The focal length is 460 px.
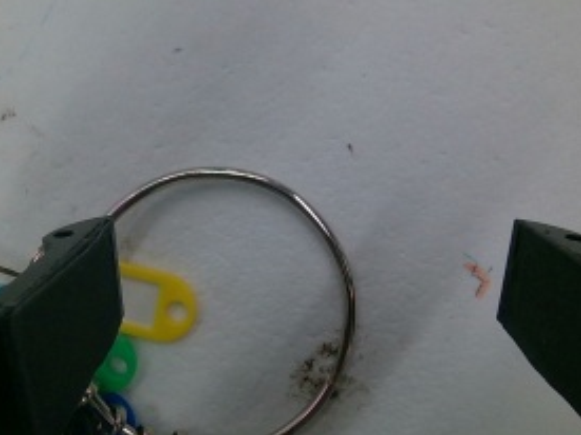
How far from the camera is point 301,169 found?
0.456 ft

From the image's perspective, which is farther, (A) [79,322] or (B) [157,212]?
(B) [157,212]

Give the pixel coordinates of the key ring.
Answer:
[239,313]

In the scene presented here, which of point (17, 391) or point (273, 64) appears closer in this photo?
point (17, 391)

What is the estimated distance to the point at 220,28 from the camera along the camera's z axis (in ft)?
0.45

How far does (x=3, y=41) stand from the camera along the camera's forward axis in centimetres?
13.6

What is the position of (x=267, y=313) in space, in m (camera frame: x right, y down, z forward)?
(-0.007, 0.030, 0.142)

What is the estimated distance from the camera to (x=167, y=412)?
0.473 feet

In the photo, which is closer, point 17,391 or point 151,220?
point 17,391

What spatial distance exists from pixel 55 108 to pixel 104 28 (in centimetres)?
2.9

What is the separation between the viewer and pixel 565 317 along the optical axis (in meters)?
0.08

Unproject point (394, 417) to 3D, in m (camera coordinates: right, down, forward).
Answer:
(0.032, 0.062, 0.144)

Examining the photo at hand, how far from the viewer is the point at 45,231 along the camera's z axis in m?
0.14

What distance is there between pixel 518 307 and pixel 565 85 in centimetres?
7.9

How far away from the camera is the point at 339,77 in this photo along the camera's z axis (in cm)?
13.7

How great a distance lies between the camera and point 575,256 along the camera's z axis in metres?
0.08

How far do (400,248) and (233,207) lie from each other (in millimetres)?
52

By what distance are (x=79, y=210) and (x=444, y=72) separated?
11.8 centimetres
